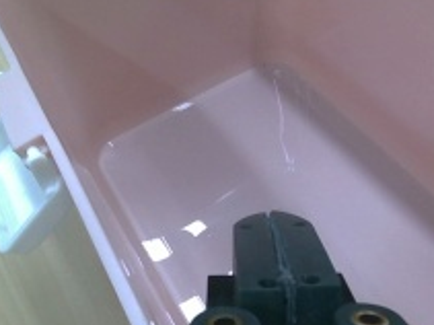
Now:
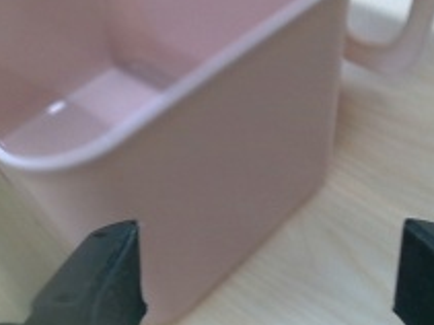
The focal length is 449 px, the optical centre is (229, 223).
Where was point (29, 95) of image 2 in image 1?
[148, 95]
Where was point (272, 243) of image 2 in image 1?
out of view
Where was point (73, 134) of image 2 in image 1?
[190, 151]
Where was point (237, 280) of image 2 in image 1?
out of view
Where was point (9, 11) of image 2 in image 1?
out of view
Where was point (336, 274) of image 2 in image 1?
out of view
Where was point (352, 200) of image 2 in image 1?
out of view
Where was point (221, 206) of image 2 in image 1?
out of view
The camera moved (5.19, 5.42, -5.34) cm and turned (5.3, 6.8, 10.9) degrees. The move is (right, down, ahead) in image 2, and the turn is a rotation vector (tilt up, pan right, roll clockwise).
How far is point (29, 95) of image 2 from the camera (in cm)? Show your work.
In image 1: (148, 95)
Lens distortion: small
Corrected for the turn = (148, 95) rotated by (-5.3, -6.8, -10.9) degrees = (75, 158)
Shift in y = 158 - 95 = 63 px
Pixels from centre = 158 - 223 = -65 px
Depth = (focal length * move down - pixels from centre * move ahead) / shift = (449 * 5.42 - (-65) * (-5.34)) / 63 = (2433.58 - 347.1) / 63 = 2086.48 / 63 = 33.1 cm
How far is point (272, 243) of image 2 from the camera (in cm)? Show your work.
In image 1: out of view, so can't triangulate
Depth ≈ 25.4 cm
